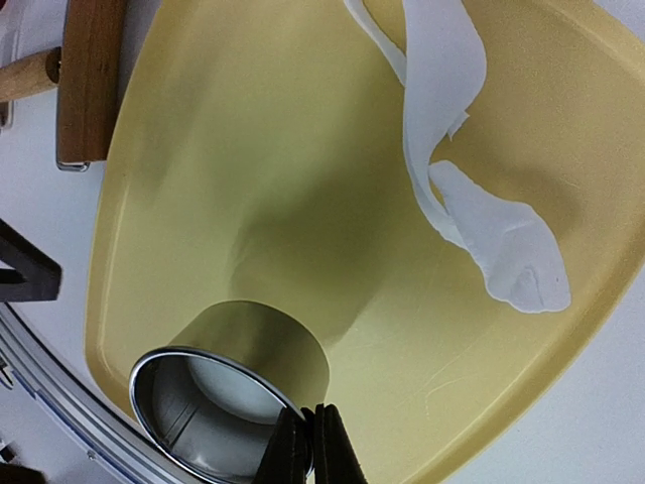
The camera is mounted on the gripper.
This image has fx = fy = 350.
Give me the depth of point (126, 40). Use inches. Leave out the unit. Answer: 5.4
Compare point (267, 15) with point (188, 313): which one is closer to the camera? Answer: point (267, 15)
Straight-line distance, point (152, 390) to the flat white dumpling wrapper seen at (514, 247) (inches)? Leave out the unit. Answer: 5.3
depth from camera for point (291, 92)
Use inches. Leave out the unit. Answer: 4.8
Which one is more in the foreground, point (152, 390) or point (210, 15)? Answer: point (152, 390)
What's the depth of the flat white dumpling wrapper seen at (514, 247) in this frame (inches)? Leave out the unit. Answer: 4.4
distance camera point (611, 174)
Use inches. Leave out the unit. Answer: 3.8
